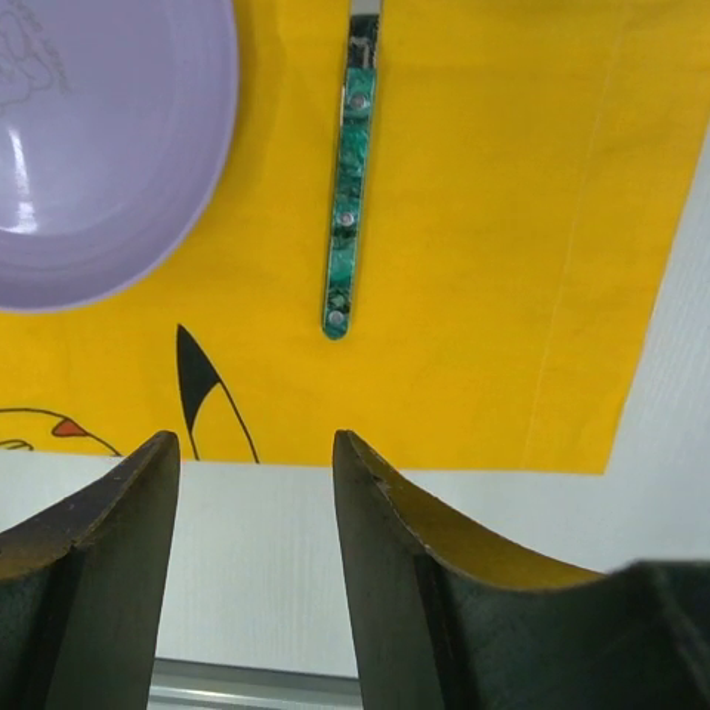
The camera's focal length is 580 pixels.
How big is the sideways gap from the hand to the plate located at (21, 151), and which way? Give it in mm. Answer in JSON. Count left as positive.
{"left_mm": 105}
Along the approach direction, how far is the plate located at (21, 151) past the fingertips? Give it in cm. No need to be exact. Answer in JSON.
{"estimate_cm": 15}
